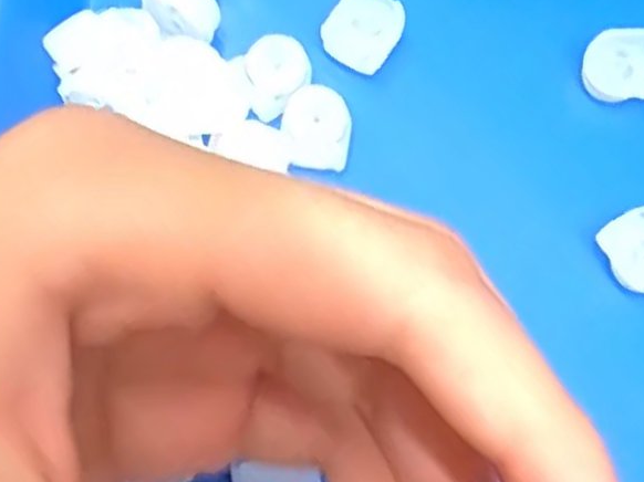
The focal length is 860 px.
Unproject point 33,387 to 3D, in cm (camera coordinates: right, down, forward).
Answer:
(-3.1, 1.6, 9.2)

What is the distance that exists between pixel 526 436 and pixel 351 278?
2.5cm

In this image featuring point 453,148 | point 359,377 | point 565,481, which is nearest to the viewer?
point 565,481

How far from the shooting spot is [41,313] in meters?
0.091

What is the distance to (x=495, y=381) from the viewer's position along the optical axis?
90mm

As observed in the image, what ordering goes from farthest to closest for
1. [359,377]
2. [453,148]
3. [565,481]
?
[453,148], [359,377], [565,481]

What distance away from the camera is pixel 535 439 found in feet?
0.296

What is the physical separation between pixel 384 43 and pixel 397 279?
128mm

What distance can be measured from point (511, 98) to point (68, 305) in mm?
147

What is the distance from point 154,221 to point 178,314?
1.2 cm

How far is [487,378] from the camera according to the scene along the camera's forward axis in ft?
0.297

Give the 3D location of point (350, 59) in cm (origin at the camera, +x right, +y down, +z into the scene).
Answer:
(0.7, -4.3, 20.6)

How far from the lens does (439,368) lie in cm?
9.1

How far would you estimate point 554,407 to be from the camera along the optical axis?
91 millimetres

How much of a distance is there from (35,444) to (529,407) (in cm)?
5.3

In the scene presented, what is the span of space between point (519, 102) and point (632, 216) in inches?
1.62

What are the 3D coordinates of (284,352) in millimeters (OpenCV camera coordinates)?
(-5, 16, 124)

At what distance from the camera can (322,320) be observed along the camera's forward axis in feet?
0.299

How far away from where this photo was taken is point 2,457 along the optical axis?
0.089 m

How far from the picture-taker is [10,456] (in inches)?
3.51

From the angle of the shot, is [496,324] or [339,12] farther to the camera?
[339,12]

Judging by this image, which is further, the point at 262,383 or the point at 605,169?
the point at 605,169
